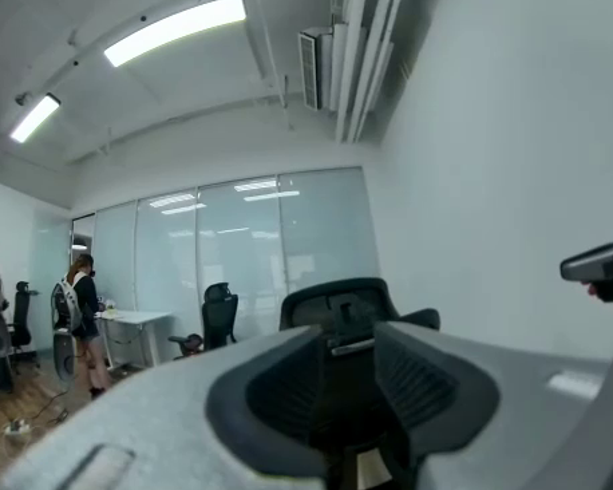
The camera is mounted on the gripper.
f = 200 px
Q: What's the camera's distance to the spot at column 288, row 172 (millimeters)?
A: 2376
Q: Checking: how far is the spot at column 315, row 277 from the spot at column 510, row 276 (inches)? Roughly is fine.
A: 70
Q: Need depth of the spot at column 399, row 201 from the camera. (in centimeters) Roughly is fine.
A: 199
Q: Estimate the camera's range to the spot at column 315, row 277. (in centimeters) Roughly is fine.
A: 223
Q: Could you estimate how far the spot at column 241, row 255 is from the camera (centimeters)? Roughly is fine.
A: 233
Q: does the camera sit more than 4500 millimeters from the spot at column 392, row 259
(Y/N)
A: N
